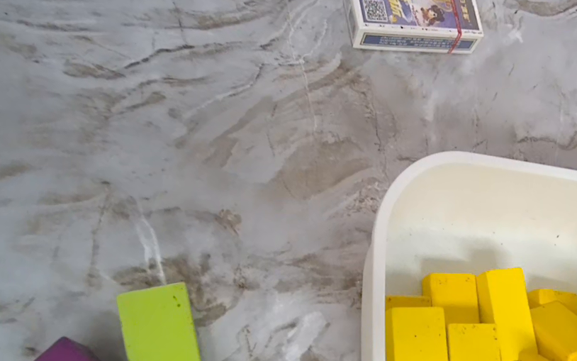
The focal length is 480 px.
depth from camera for the spot at pixel (x=558, y=342)
I need it in mm.
Answer: Roughly 219 millimetres from the viewpoint.
What's the z-distance of the spot at pixel (x=56, y=233) from the camera in mm?
Answer: Estimated at 255 millimetres.
Distance from camera: which is greater, the spot at pixel (x=488, y=27) or the spot at pixel (x=379, y=347)?
Answer: The spot at pixel (x=488, y=27), by depth.
What depth would a depth sensor at the camera report for the spot at pixel (x=390, y=337) in mm?
Answer: Estimated at 221 millimetres.
The spot at pixel (x=327, y=11) or the spot at pixel (x=87, y=293): which one is nearer the camera?
Answer: The spot at pixel (x=87, y=293) is nearer the lens.
